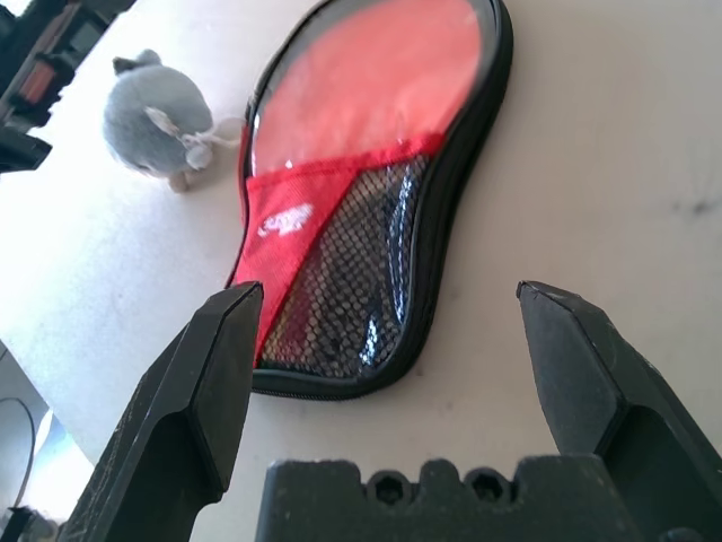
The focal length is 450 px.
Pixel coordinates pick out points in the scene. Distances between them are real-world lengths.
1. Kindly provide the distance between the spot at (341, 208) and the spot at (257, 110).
approximately 13.2 centimeters
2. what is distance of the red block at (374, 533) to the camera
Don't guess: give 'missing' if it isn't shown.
missing
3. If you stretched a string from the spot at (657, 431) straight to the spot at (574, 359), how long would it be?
approximately 2.1 centimeters
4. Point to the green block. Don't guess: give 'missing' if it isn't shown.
missing
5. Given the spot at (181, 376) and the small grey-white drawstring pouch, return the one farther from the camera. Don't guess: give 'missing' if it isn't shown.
the small grey-white drawstring pouch
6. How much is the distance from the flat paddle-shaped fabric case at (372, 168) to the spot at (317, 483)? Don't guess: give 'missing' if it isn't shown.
approximately 17.6 centimeters
